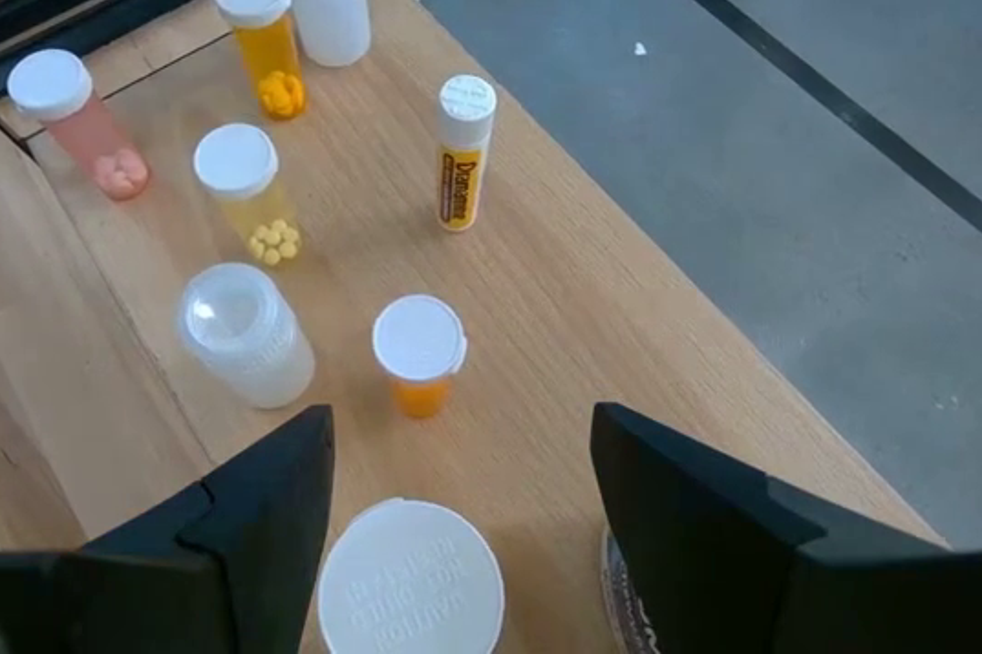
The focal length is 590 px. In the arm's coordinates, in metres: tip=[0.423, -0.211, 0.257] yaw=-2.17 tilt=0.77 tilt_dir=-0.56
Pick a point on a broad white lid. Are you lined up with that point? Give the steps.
Broad white lid: at (408, 580)
Going straight down, the gripper lands at: (456, 503)
Gap right in the picture ≈ -0.014 m
Gap up in the picture ≈ -0.025 m
Picture right, in the arm's axes = (cos(yaw), sin(yaw)) = (cos(-2.17), sin(-2.17)) = (-0.564, -0.826)
Picture up, in the arm's axes = (-sin(yaw), cos(yaw)) = (0.826, -0.564)
Move = gap right × picture right + gap up × picture up = -0.014 × (-0.564, -0.826) + (-0.025) × (0.826, -0.564) = (-0.013, 0.026) m
New position = tip + move = (0.423, -0.211) + (-0.013, 0.026) = (0.410, -0.185) m
Length of the move = √((-0.013)² + 0.026²) = 0.029 m
Lined up (within 0.02 m)? 0.029 ≥ 0.02, so no
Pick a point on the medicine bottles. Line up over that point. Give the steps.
Medicine bottles: at (244, 185)
Going straight down, the gripper lands at: (456, 503)
Gap right in the picture ≈ -0.067 m
Gap up in the picture ≈ 0.090 m
Picture right, in the arm's axes = (cos(yaw), sin(yaw)) = (cos(-2.17), sin(-2.17)) = (-0.564, -0.826)
Picture up, in the arm's axes = (-sin(yaw), cos(yaw)) = (0.826, -0.564)
Move = gap right × picture right + gap up × picture up = -0.067 × (-0.564, -0.826) + 0.090 × (0.826, -0.564) = (0.112, 0.005) m
New position = tip + move = (0.423, -0.211) + (0.112, 0.005) = (0.535, -0.206) m
Length of the move = √(0.112² + 0.005²) = 0.112 m
Lined up before the move (within 0.02 m)? 0.112 ≥ 0.02, so no
